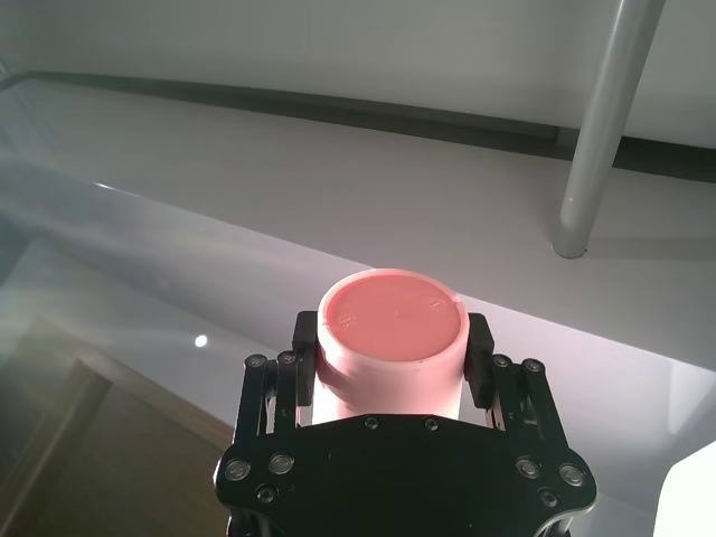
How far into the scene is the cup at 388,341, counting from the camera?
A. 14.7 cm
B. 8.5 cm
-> A. 14.7 cm
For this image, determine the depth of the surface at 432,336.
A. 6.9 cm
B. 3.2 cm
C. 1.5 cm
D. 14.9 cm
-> D. 14.9 cm
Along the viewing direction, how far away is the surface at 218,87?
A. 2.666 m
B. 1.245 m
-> B. 1.245 m
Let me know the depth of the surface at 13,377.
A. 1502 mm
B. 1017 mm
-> A. 1502 mm
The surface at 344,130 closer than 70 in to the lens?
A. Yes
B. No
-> A. Yes
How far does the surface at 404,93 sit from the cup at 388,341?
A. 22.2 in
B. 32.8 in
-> B. 32.8 in
